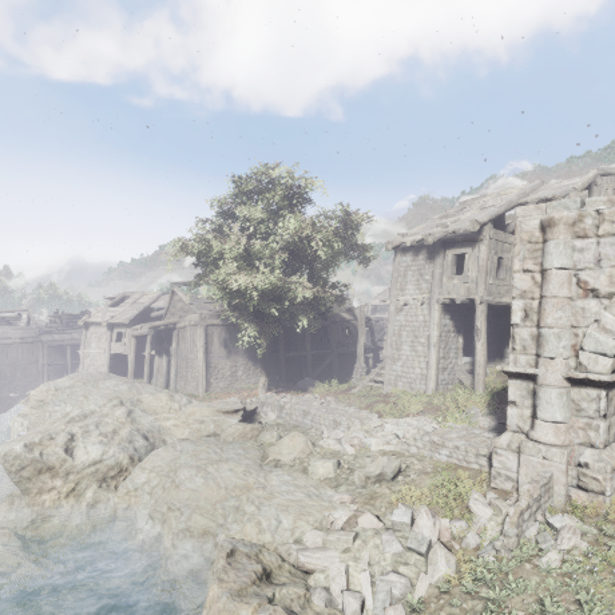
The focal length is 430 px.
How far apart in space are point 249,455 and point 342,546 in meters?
5.93

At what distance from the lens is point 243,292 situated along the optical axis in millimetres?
21471

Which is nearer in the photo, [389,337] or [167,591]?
[167,591]

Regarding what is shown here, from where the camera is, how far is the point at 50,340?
51783mm

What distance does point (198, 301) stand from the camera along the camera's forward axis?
32155mm

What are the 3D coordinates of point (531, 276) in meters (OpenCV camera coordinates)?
(5.12, -0.68, 9.58)

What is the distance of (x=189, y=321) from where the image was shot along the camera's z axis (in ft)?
104

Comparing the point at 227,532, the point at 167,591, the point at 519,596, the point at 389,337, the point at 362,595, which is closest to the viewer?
the point at 519,596

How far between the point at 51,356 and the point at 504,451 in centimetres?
5474

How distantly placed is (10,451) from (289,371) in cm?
2220

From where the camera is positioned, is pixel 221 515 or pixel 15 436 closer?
pixel 221 515

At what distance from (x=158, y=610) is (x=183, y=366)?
2279 centimetres

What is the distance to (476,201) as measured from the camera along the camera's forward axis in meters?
23.6

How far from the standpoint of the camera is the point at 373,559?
7.84 meters

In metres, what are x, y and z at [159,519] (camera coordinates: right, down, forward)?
(-3.92, 5.69, 11.30)

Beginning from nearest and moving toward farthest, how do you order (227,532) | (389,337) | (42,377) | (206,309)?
(227,532) → (389,337) → (206,309) → (42,377)

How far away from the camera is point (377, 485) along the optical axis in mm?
10471

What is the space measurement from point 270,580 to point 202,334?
23.4 meters

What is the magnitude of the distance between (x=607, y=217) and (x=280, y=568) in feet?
31.5

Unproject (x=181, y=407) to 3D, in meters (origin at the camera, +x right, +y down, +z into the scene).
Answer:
(-5.68, 4.58, 19.39)

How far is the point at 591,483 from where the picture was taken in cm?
816

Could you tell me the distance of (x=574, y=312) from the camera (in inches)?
349
